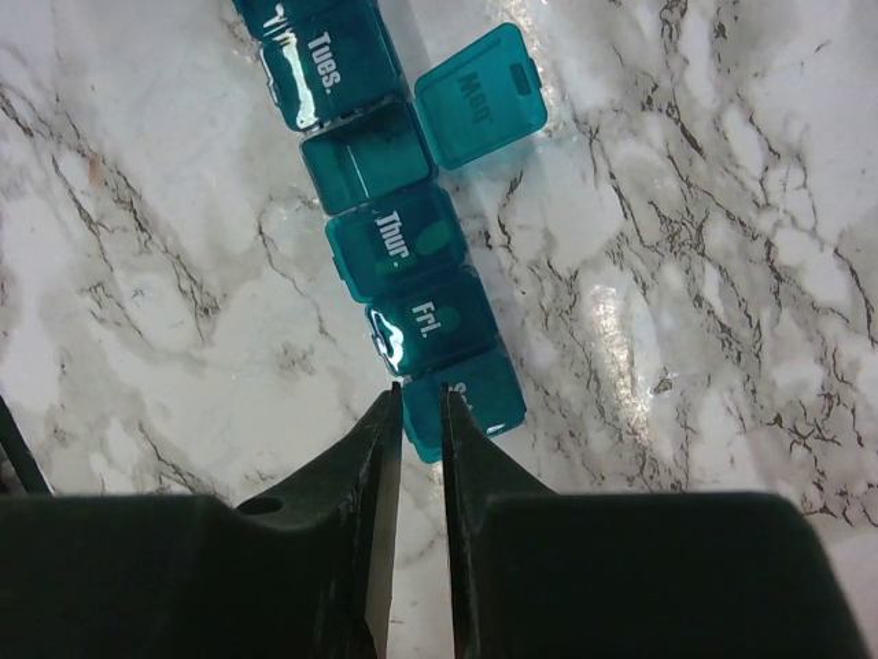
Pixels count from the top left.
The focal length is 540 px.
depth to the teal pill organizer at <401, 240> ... 17 cm
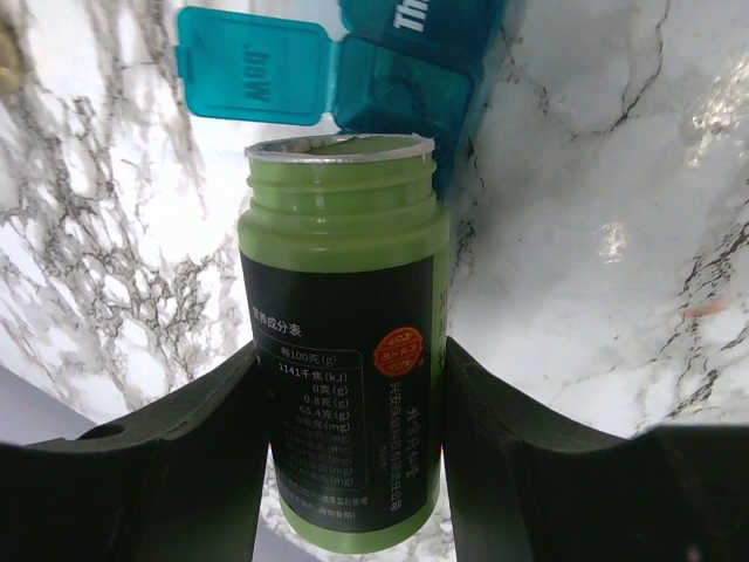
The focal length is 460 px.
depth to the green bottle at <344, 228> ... 9 cm
